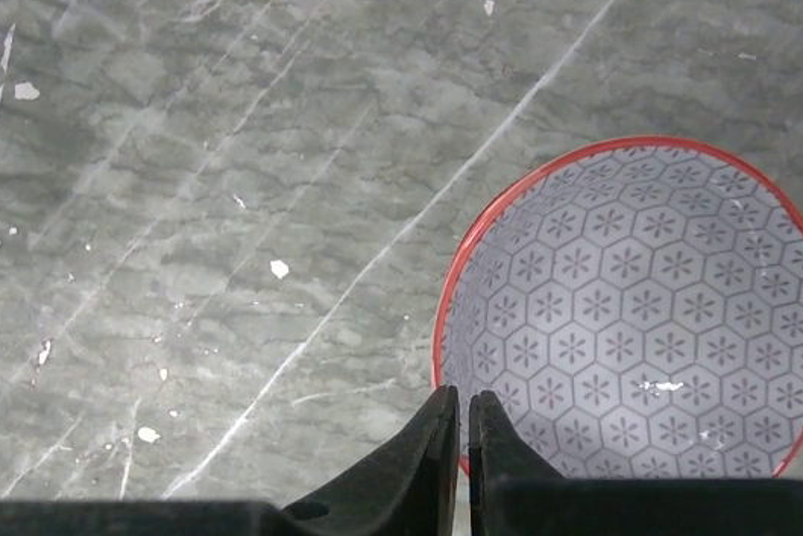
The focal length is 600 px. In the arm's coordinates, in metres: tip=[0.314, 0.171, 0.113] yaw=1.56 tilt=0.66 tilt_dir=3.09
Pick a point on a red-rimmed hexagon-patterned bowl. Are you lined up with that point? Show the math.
Red-rimmed hexagon-patterned bowl: at (636, 295)
Spot straight below the gripper: (474, 360)
Offset right in the image ≈ 0.050 m
Offset up in the image ≈ 0.019 m
Image right, in the arm's axes = (cos(yaw), sin(yaw)) = (cos(1.56), sin(1.56)) = (0.011, 1.000)
Image up, in the arm's axes = (-sin(yaw), cos(yaw)) = (-1.000, 0.011)
Move = offset right * image right + offset up * image up = 0.050 * (0.011, 1.000) + 0.019 * (-1.000, 0.011) = (-0.018, 0.050) m
Target = tip + move = (0.314, 0.171) + (-0.018, 0.050) = (0.296, 0.221) m
Length of the move = sqrt((-0.018)^2 + 0.050^2) = 0.053 m
Lined up (within 0.02 m)? 0.053 >= 0.02, so no
